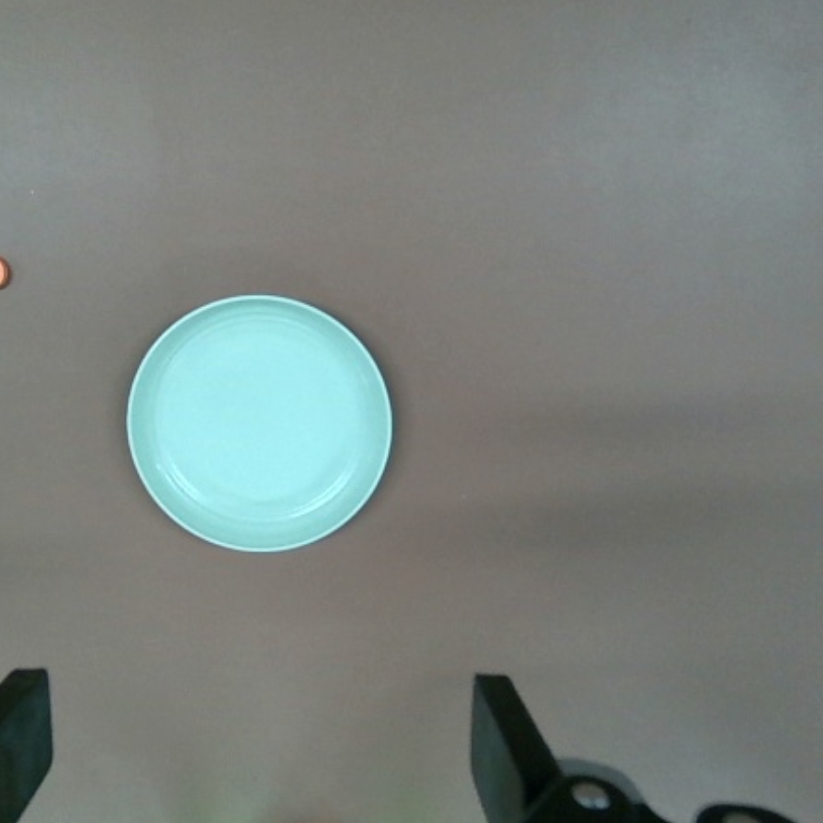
Report the horizontal and vertical correction that brings the gripper in line with the green plate at column 261, row 420.

left: 3 centimeters, up: 2 centimeters

Determine the axial distance between the fingertips and the green plate at column 261, row 420.

40 centimeters

